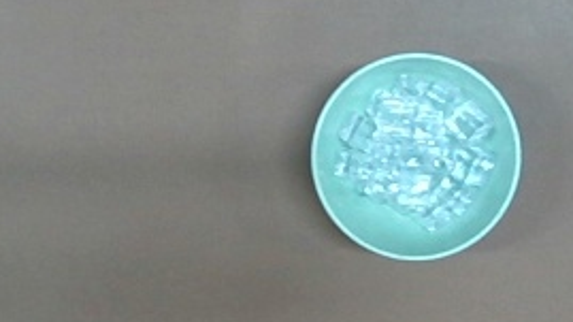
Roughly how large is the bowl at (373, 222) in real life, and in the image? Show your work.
Real span: about 13.7 cm
Opposite edges: (312, 156), (520, 156)
Apparent span = 520 - 312 = 208 px
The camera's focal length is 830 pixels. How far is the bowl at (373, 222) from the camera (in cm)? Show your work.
Distance = focal length * real span / apparent span = 830 * 13.7 / 208 = 54.7 cm
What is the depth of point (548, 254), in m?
0.591
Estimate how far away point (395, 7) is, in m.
0.571
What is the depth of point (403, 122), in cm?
55.8
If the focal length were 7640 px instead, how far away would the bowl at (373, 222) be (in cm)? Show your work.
Distance = focal length * real span / apparent span = 7640 * 13.7 / 208 = 503.2 cm
